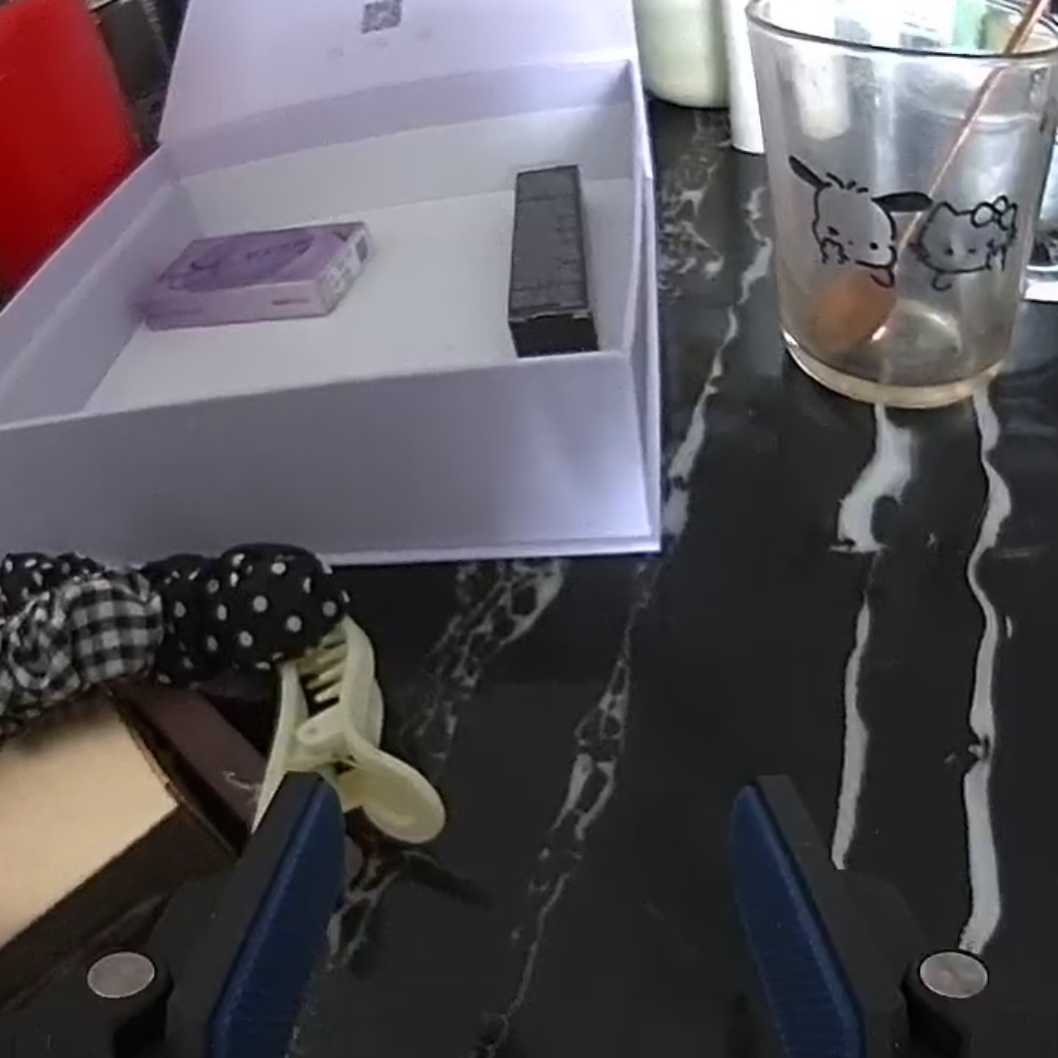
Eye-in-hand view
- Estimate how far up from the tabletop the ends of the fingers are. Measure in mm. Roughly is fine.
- About 50 mm.
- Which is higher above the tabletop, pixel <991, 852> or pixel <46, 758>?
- Pixel <46, 758>.
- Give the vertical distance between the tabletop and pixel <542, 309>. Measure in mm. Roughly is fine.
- About 22 mm.
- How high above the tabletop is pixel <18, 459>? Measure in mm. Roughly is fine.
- About 47 mm.
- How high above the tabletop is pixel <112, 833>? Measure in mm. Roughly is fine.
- About 39 mm.
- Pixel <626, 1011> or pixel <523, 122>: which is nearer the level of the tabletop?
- Pixel <626, 1011>.
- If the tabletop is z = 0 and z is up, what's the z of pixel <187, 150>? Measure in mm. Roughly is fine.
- About 52 mm.
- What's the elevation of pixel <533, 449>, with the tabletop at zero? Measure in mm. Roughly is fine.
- About 33 mm.
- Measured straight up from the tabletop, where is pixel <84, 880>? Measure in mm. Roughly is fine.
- About 39 mm.
